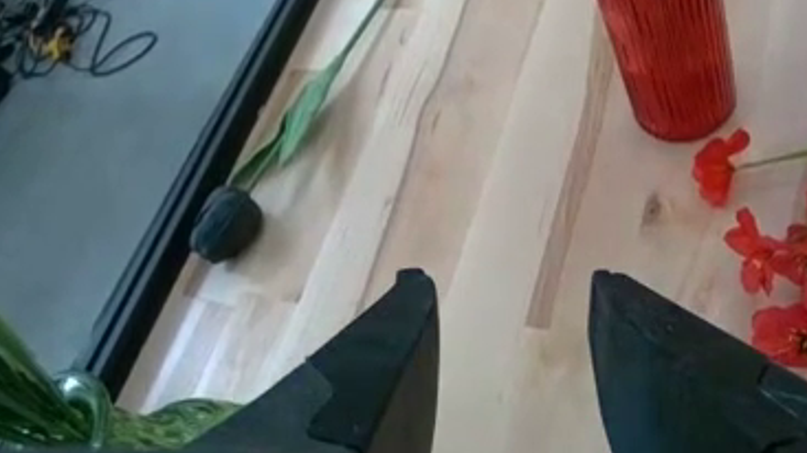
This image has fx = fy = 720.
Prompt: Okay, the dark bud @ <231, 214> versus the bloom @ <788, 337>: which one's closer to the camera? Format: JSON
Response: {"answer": "bloom"}

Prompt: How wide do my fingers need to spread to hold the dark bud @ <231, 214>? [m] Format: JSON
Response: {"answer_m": 0.034}

